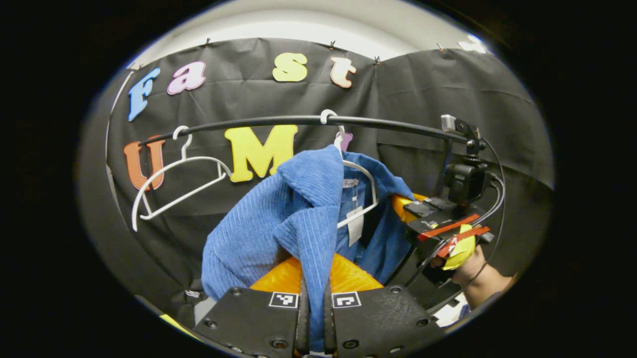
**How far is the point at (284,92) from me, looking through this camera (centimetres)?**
about 63.3 cm

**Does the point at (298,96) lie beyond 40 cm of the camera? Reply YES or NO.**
YES

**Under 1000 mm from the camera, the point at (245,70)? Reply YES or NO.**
YES

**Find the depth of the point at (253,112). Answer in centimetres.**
about 61.0 cm

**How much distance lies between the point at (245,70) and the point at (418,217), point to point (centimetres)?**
about 88.0 cm

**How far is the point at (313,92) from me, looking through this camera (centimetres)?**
about 68.3 cm

